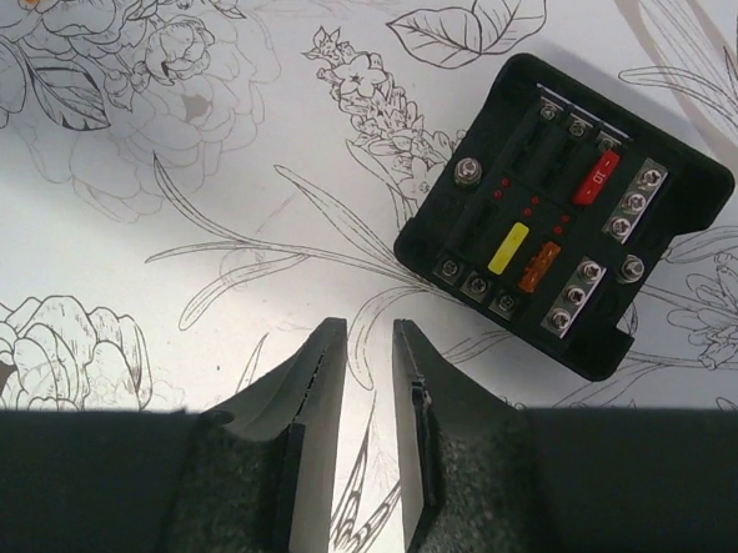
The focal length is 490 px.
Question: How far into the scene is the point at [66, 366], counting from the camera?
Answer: about 22.5 centimeters

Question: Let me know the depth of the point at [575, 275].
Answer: about 17.4 centimeters

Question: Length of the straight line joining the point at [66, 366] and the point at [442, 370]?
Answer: about 19.9 centimeters

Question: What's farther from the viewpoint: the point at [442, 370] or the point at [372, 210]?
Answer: the point at [372, 210]

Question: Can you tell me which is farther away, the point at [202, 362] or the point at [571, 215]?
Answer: the point at [202, 362]

